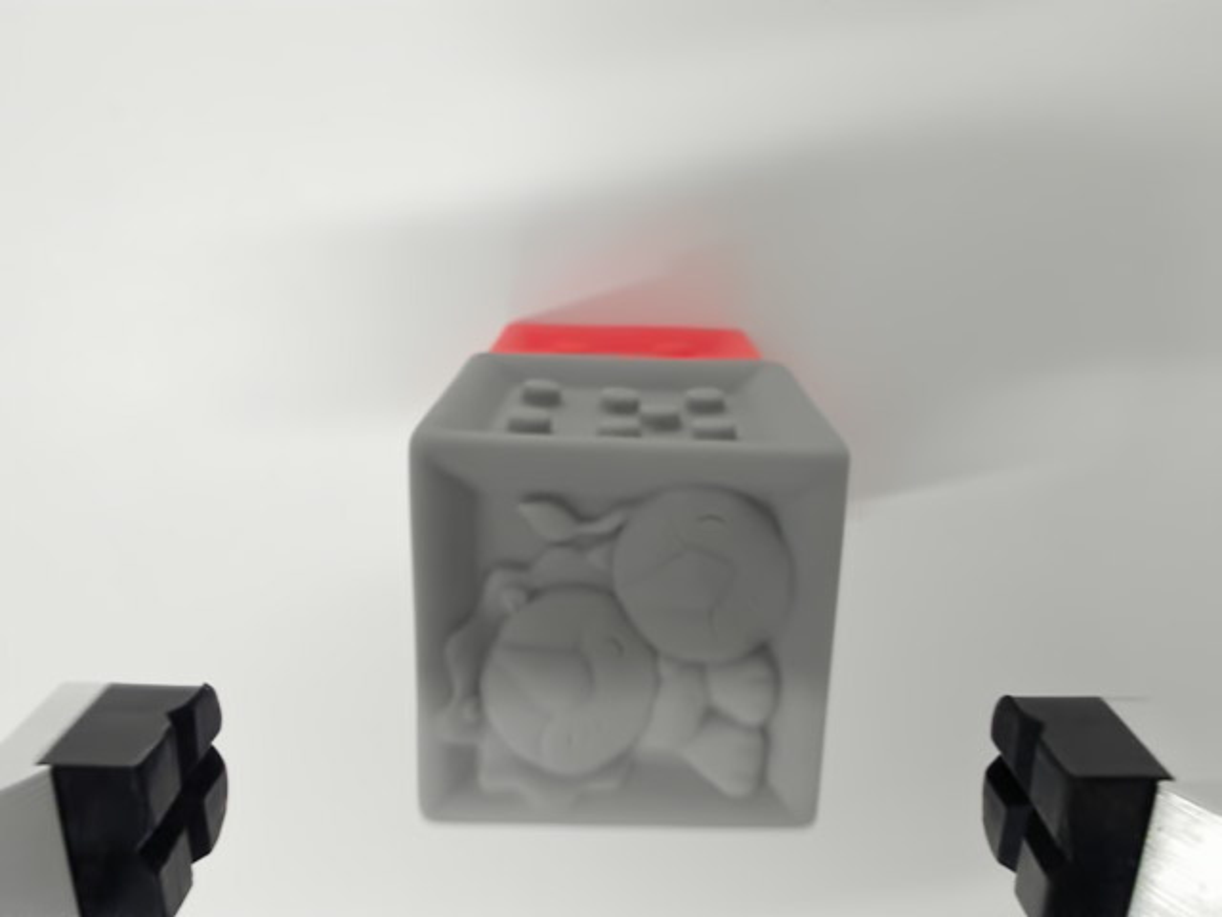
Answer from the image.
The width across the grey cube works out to 2.1 inches.
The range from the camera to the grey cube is 4.7 inches.
